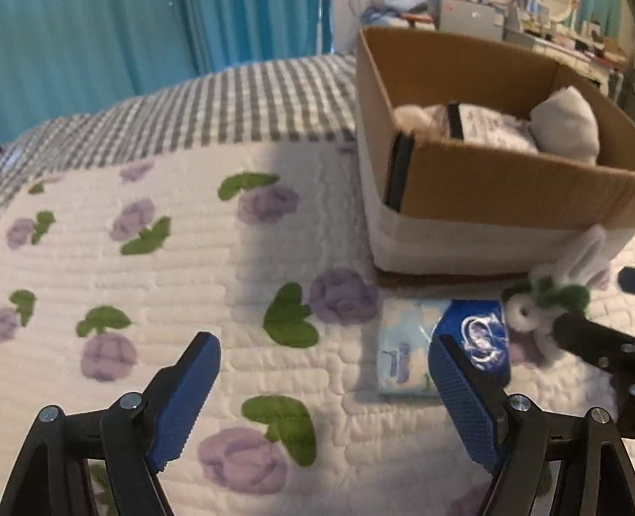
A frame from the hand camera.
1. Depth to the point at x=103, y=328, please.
The camera is 180 millimetres from the point at x=103, y=328.
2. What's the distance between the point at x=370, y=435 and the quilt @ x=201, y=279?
Best guess: 144 millimetres.
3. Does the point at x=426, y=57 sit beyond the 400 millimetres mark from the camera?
No
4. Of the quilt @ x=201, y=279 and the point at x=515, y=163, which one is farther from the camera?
The quilt @ x=201, y=279 is the more distant one.
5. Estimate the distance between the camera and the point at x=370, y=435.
Depth: 143 millimetres.
